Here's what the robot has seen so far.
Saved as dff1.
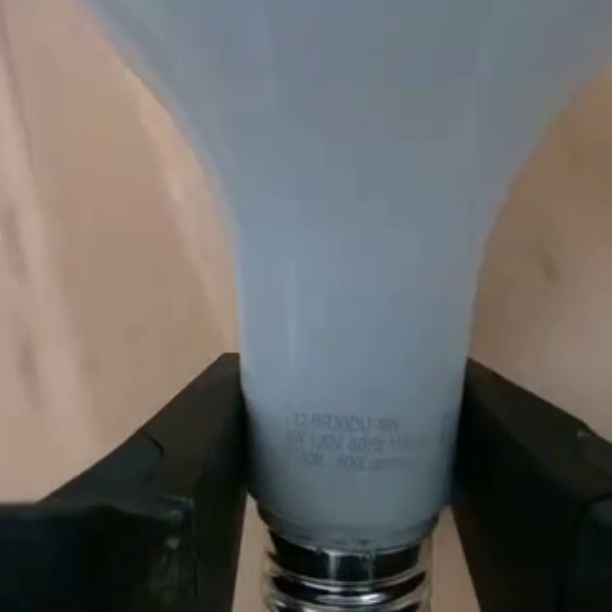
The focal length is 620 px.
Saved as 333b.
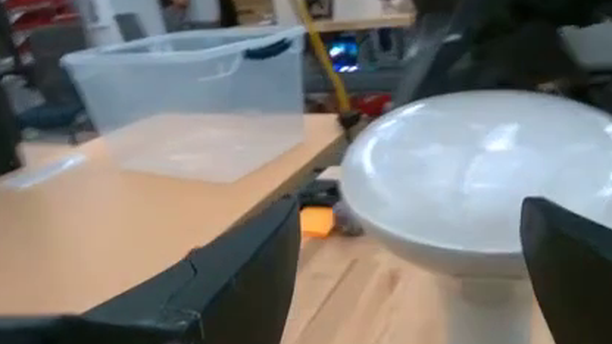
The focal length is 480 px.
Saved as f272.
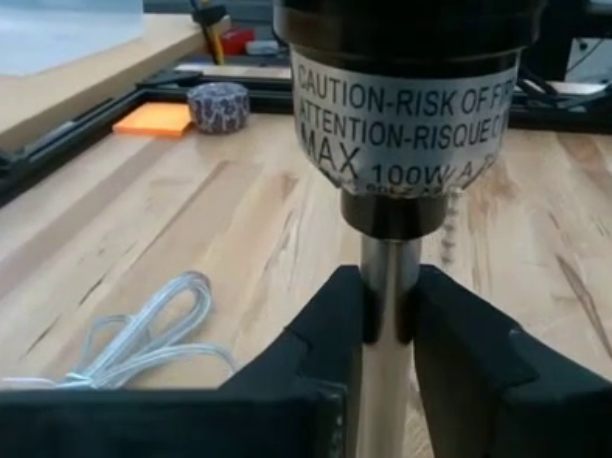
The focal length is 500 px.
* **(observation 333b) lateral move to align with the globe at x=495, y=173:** right 0.026 m
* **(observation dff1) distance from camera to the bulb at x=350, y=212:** 0.070 m
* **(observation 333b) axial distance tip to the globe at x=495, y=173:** 0.032 m
